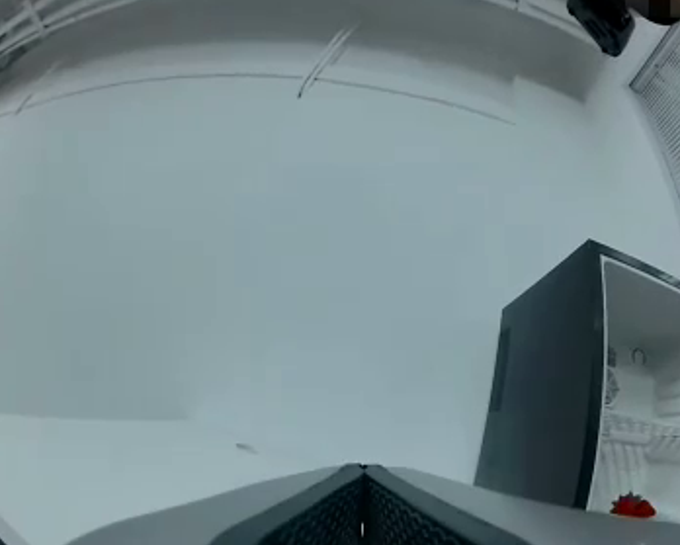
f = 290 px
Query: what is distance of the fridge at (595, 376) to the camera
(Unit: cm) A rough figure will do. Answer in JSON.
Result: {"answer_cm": 30}
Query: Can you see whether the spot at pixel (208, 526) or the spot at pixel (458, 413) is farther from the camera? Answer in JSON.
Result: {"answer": "spot at pixel (458, 413)"}
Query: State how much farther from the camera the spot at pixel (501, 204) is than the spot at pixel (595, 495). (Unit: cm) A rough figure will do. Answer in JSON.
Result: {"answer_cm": 54}
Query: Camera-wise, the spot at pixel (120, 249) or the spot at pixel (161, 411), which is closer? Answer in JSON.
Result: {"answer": "spot at pixel (161, 411)"}
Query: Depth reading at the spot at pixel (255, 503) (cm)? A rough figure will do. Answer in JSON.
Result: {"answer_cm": 7}
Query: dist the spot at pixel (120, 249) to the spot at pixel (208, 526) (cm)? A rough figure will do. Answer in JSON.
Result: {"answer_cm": 112}
